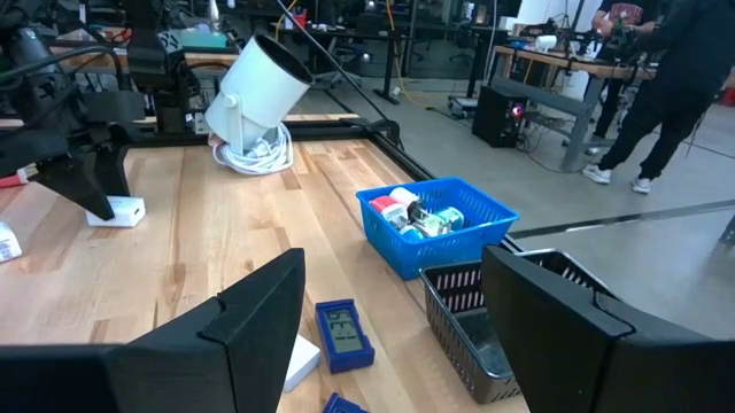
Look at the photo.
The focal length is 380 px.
* **TCP approach distance the blue bin at x=450, y=248 (cm):** 24.5
* **the blue bin at x=450, y=248 lateral side relative to the gripper:** right
